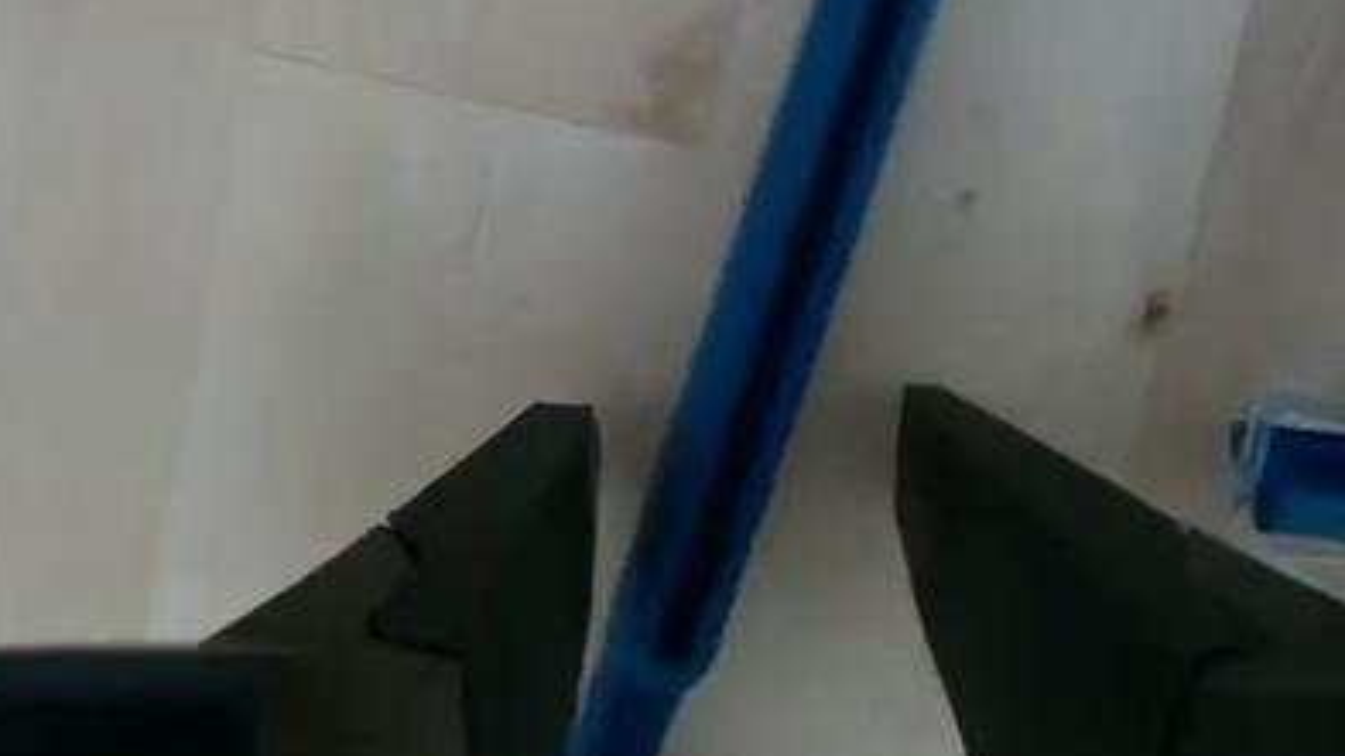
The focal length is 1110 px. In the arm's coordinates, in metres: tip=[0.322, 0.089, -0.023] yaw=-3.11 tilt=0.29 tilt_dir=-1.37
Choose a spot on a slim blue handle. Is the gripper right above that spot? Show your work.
Slim blue handle: pixel (792, 254)
Going straight down, the gripper lands at: (748, 422)
Error right in the picture ≈ 0.004 m
Error up in the picture ≈ 0.018 m
Picture right, in the arm's axes = (cos(yaw), sin(yaw)) = (cos(-3.11), sin(-3.11)) = (-1.000, -0.032)
Picture up, in the arm's axes = (-sin(yaw), cos(yaw)) = (0.032, -1.000)
Move = error right · picture right + error up · picture up = 0.004 · (-1.000, -0.032) + 0.018 · (0.032, -1.000) = (-0.003, -0.018) m
Goal = tip + move = (0.322, 0.089) + (-0.003, -0.018) = (0.319, 0.071) m
Distance to move = √((-0.003)² + (-0.018)²) = 0.018 m
Lined up (within 0.02 m)? 0.018 < 0.02, so yes
